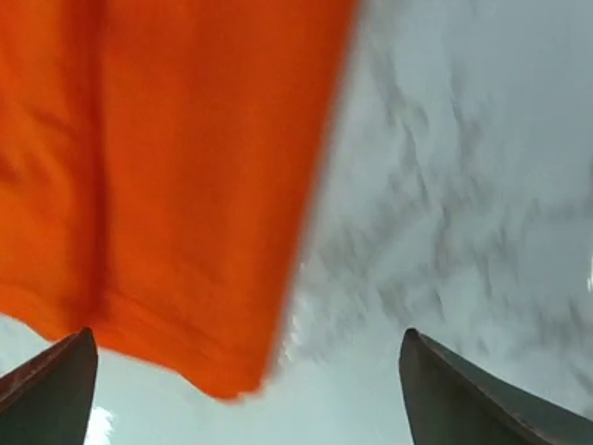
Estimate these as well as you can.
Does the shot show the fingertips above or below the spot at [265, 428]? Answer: Above
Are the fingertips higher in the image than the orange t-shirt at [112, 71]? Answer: No
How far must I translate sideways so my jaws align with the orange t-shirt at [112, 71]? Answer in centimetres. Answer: Left: 5 centimetres
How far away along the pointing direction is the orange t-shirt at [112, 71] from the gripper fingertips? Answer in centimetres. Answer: Approximately 11 centimetres
